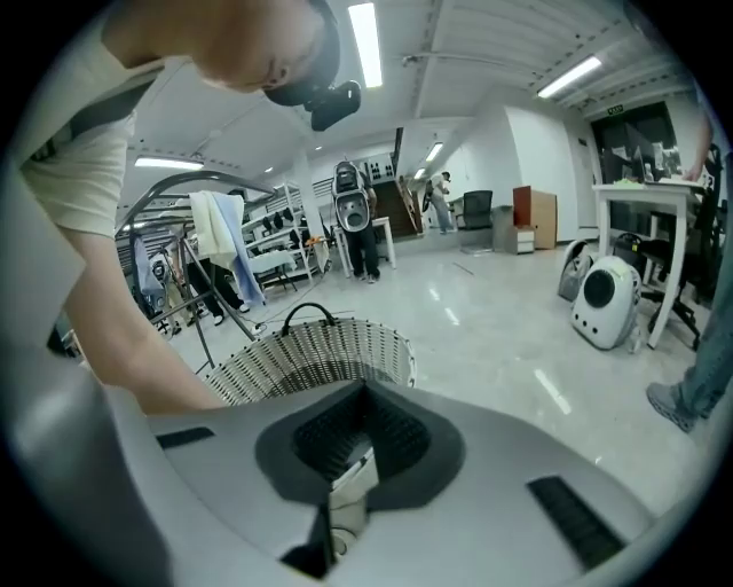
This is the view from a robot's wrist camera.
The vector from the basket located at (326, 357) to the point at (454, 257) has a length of 2.702m.
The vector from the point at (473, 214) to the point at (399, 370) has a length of 2.973m.
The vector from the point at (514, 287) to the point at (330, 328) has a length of 1.577m.
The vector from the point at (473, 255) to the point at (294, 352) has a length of 2.887m.
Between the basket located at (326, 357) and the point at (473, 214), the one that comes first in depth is the basket located at (326, 357).
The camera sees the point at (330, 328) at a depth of 0.432m.
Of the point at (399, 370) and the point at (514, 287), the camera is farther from the point at (514, 287).
